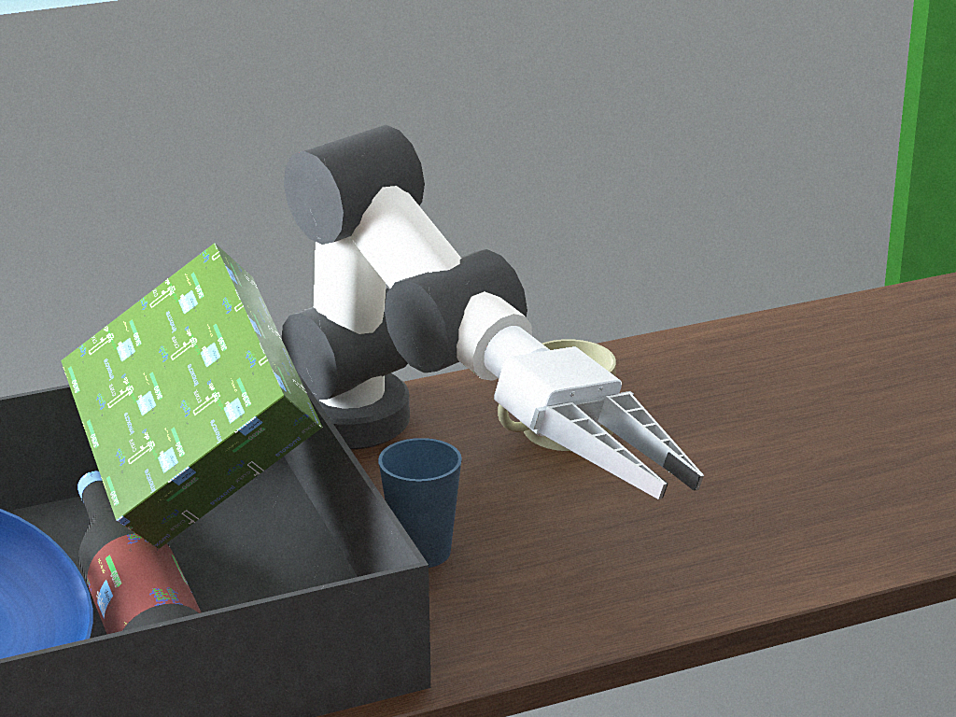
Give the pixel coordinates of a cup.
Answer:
(423, 492)

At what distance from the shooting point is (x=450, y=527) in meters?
1.73

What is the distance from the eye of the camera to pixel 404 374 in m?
4.00

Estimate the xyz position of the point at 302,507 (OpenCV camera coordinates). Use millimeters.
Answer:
(-163, 139, 1820)

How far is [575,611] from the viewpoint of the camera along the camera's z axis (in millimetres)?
1676

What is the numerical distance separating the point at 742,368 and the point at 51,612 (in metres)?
0.82

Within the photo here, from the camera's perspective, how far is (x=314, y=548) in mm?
1759

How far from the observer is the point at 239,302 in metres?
1.65

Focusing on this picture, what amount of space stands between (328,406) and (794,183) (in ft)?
10.29

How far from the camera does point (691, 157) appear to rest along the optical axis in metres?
5.03

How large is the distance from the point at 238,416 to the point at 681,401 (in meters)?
0.58

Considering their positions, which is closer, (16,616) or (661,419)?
(16,616)

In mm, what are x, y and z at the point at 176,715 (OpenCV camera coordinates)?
(-231, 274, 1499)

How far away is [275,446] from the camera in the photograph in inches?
63.10

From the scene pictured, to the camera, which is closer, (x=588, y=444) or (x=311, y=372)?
(x=588, y=444)

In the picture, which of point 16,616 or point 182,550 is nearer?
point 16,616

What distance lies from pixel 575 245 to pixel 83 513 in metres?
2.84

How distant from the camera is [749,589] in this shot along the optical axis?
1704 mm
